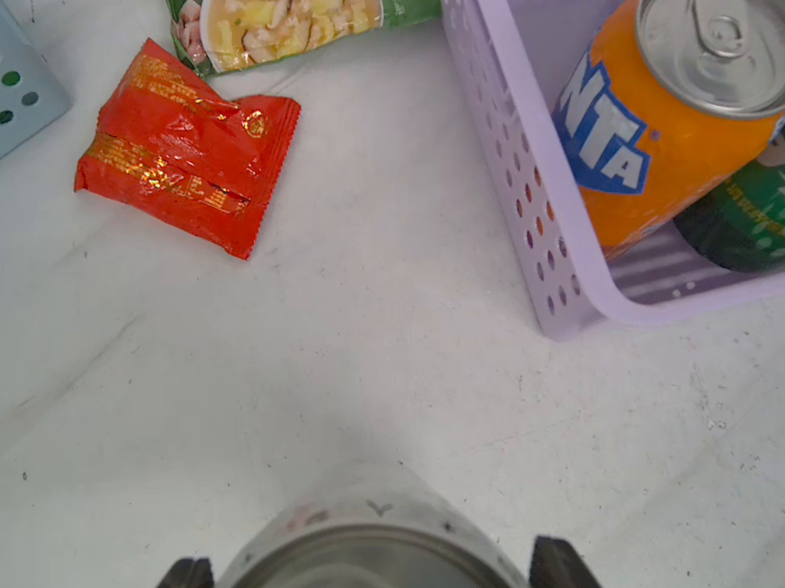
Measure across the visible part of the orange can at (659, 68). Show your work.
Physical span ≈ 5.9 cm
Edges: (617, 10), (734, 170)
Span in the image = √((734 − 617)² + (170 − 10)²) = 198 px
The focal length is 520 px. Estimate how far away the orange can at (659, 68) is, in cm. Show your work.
Depth = focal length × physical span ÷ span in the image = 520 × 5.9 ÷ 198 = 15.5 cm
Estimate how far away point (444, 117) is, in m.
0.276
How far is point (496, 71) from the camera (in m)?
0.222
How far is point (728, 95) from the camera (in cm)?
15.1
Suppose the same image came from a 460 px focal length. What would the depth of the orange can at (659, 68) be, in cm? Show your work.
Depth = focal length × physical span ÷ span in the image = 460 × 5.9 ÷ 198 = 13.7 cm
